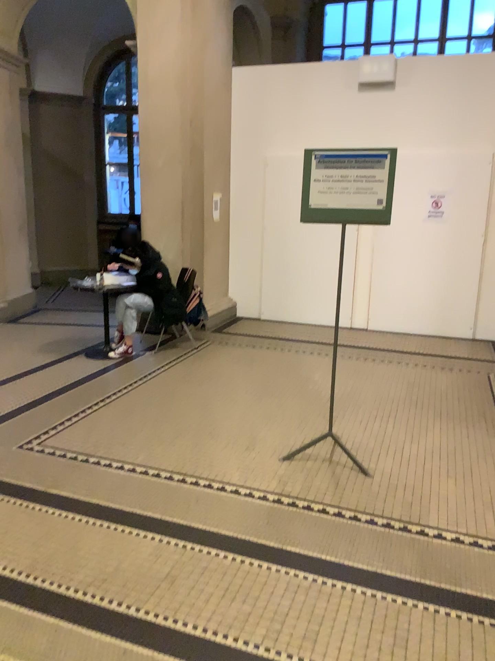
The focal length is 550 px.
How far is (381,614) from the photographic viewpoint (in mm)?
2074

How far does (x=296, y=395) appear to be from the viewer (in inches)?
176

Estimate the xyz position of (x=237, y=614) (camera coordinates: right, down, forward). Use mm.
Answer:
(-35, 1102, 2074)

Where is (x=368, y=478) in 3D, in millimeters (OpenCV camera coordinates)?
(699, 882, 3133)

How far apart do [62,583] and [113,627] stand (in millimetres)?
331

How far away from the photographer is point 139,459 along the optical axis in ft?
10.7

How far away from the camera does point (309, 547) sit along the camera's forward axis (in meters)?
2.49

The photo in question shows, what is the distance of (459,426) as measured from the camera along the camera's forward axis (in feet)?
12.7

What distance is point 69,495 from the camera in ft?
9.32

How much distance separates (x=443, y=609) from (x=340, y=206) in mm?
1994

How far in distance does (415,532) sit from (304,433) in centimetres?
120

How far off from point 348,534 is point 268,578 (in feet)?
1.69

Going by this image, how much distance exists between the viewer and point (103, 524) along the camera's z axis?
8.54ft

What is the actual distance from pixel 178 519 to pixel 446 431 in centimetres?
206

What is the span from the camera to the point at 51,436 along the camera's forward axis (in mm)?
3551

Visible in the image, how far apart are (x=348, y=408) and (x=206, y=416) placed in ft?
3.60

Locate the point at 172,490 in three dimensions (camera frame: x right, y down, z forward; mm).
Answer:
(-394, 893, 2926)

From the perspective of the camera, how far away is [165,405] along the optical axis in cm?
417
